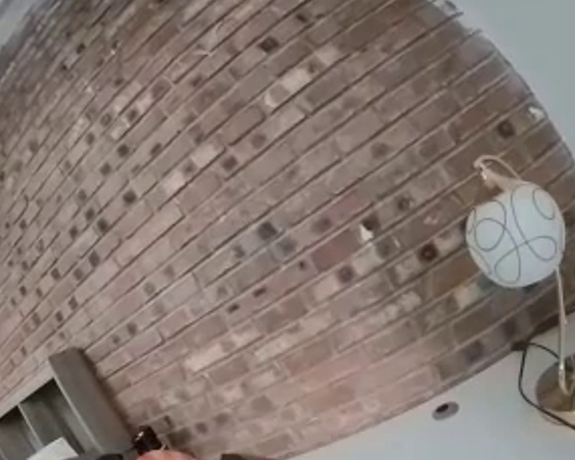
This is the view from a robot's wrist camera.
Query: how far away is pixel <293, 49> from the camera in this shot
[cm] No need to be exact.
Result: 73 centimetres
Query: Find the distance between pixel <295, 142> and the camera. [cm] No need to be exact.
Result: 72 centimetres
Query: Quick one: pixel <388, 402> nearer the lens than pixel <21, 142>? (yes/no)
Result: yes
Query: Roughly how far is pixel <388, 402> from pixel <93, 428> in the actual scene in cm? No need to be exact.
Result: 77 centimetres
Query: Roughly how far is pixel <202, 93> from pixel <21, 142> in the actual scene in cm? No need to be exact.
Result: 69 centimetres
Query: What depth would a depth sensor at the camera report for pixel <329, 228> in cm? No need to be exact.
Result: 70 centimetres
